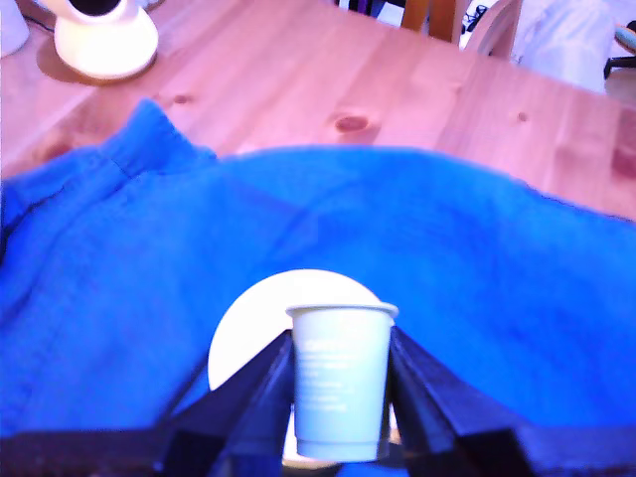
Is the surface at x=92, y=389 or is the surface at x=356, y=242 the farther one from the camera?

The surface at x=356, y=242 is the more distant one.

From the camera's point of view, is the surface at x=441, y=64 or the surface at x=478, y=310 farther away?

It's the surface at x=441, y=64.

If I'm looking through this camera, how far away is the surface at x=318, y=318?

It's roughly 110mm from the lens.

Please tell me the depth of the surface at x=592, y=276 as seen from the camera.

It's about 276mm away.

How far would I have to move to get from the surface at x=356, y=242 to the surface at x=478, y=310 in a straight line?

About 89mm, straight-line.

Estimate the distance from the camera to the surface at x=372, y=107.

Looks like 396mm.

